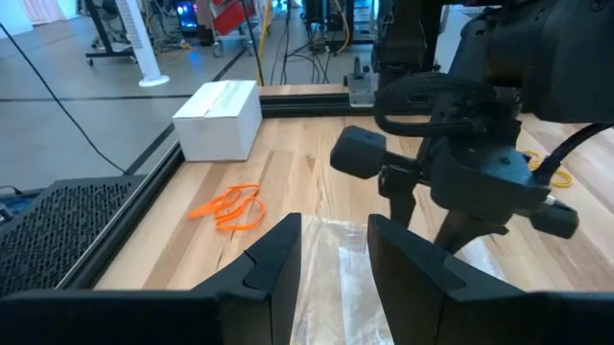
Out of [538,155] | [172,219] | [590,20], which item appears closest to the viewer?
[590,20]

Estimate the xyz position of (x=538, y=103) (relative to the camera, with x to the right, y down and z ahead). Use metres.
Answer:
(0.119, -0.038, 0.159)

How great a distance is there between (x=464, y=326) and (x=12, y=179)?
8.306 feet

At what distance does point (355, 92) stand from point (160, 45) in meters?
3.96

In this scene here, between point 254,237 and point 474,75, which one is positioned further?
point 254,237

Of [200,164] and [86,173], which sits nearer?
[200,164]

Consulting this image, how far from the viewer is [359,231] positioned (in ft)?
1.20

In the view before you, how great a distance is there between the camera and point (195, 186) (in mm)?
457

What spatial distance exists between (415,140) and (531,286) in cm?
28.5

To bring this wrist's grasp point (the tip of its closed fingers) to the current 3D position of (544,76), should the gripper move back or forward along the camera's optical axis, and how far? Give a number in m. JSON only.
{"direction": "forward", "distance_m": 0.043}

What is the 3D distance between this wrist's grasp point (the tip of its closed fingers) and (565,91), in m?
0.13

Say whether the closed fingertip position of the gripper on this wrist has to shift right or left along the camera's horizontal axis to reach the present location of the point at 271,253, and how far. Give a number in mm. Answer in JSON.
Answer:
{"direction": "left", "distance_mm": 19}

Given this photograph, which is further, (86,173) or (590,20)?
(86,173)

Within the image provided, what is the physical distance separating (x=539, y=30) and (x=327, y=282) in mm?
260

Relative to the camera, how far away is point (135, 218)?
397mm

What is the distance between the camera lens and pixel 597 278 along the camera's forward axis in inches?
11.73

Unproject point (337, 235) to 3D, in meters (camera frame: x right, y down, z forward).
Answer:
(0.032, 0.070, 0.364)

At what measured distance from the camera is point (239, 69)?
3214 millimetres

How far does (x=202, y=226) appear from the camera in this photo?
38.8 centimetres

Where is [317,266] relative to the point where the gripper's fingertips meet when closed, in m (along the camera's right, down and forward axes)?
(-0.002, 0.078, 0.219)

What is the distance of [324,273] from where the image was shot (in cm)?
32.1

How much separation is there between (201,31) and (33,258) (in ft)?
12.78

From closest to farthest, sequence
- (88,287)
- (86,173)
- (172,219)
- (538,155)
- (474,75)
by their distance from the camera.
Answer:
(474,75) → (88,287) → (172,219) → (538,155) → (86,173)

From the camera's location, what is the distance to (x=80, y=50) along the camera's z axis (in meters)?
4.14

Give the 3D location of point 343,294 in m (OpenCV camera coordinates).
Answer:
(0.033, 0.116, 0.300)

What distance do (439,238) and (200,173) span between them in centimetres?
36.0

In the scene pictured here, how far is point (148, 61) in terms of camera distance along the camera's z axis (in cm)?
292.7
